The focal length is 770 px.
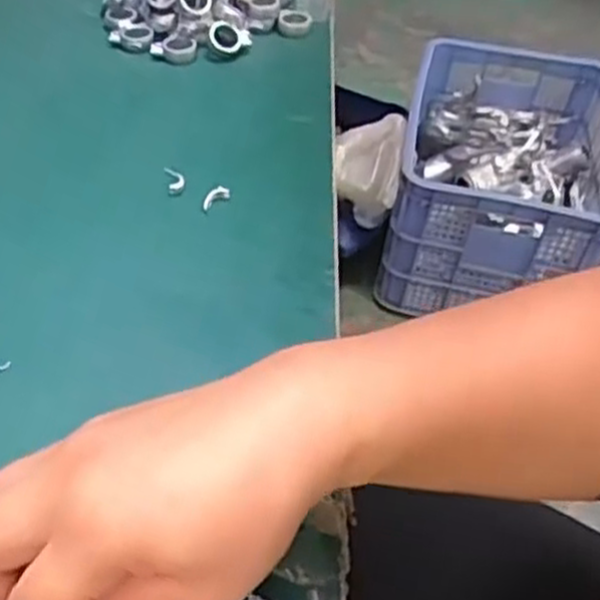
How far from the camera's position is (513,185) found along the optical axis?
134.6cm

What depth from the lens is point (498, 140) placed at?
139.4 centimetres

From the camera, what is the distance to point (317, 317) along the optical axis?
1.289ft

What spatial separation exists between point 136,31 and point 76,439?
15.76 inches

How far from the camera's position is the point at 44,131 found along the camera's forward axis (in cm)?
46.8

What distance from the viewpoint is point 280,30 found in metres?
0.583

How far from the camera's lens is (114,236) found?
0.410 m

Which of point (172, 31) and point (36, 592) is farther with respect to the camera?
point (172, 31)

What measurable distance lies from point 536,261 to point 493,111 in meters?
0.313

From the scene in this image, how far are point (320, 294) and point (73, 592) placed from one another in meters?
0.213

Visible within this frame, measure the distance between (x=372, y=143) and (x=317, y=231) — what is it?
89.6 cm

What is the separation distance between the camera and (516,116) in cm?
151.1

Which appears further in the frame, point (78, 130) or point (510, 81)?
point (510, 81)

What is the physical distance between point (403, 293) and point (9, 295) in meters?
1.066

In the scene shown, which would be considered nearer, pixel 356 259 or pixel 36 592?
pixel 36 592

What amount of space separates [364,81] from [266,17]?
1.495 metres

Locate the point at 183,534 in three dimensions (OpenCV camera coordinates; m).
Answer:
(-0.034, 0.067, 0.222)

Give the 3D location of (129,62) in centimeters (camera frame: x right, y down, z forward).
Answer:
(-12.2, -17.1, 53.5)

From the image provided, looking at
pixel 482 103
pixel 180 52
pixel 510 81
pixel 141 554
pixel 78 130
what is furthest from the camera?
pixel 510 81

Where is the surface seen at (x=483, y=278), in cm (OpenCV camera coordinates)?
(29.7, -3.8, 132.3)

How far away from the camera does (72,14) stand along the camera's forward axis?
59.4 cm

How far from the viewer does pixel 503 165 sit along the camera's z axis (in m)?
1.320

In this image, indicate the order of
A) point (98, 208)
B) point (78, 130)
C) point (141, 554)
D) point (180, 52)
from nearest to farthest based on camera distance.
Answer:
1. point (141, 554)
2. point (98, 208)
3. point (78, 130)
4. point (180, 52)
